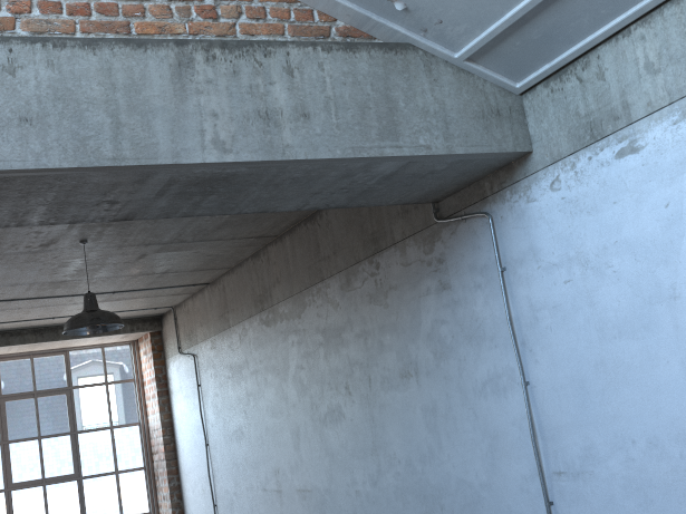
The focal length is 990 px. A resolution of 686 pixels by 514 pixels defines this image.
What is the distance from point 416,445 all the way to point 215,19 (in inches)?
139

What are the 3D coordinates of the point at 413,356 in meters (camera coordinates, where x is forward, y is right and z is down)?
(7.19, 0.50, 0.71)

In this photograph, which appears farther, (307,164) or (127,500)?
(127,500)

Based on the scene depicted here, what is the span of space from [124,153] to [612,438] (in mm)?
2952

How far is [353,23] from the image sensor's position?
5.53m

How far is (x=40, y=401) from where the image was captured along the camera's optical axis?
1306cm

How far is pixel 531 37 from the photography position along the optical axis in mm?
5315

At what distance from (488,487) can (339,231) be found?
8.36 ft

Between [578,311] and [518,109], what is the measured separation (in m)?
1.22

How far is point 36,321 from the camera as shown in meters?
11.9

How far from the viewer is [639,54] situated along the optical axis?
4961 mm

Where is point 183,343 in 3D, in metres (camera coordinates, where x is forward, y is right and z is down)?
(12.27, -1.99, 1.08)

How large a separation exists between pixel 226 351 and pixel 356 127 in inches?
234

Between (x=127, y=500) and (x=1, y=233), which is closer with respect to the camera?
(x=1, y=233)

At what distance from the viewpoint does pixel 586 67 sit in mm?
5315

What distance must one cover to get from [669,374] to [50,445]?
9.91 m

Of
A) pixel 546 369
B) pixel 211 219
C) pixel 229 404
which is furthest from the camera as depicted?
pixel 229 404

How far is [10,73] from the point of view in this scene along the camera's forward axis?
15.0 feet

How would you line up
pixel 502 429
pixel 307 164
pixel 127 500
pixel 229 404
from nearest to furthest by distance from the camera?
pixel 307 164 → pixel 502 429 → pixel 229 404 → pixel 127 500

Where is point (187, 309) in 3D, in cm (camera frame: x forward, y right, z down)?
(1200, -189, 64)

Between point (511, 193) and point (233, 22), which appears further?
point (511, 193)

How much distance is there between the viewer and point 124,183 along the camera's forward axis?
5004 millimetres

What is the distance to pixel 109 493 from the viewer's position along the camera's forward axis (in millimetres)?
13177
